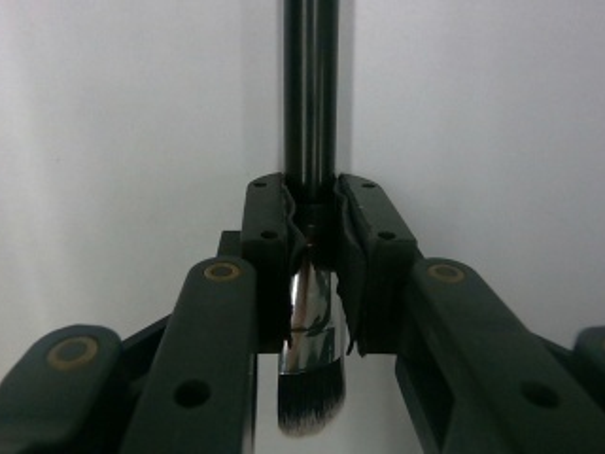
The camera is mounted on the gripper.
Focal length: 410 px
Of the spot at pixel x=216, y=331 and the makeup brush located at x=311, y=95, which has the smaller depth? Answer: The spot at pixel x=216, y=331.
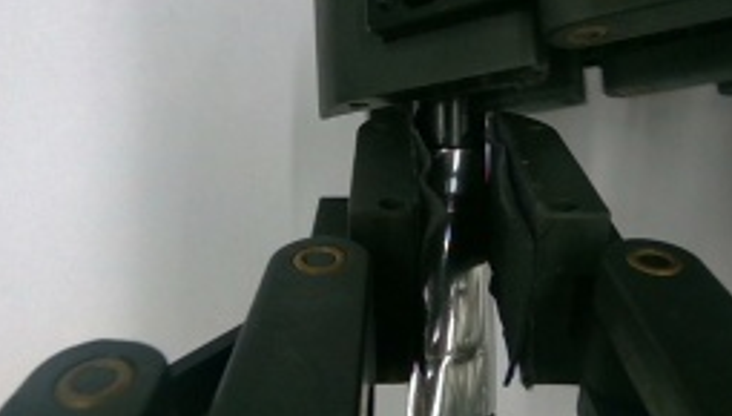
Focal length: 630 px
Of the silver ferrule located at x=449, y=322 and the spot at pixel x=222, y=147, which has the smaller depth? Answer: The silver ferrule located at x=449, y=322.
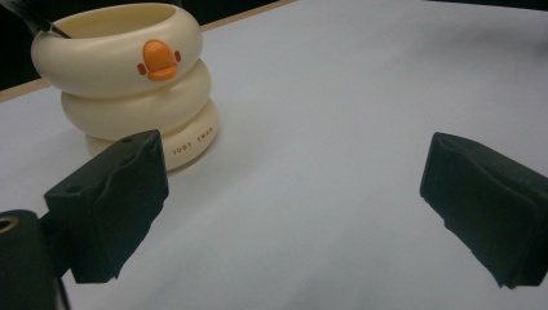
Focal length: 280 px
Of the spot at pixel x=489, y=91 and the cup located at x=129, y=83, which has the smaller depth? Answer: The cup located at x=129, y=83.
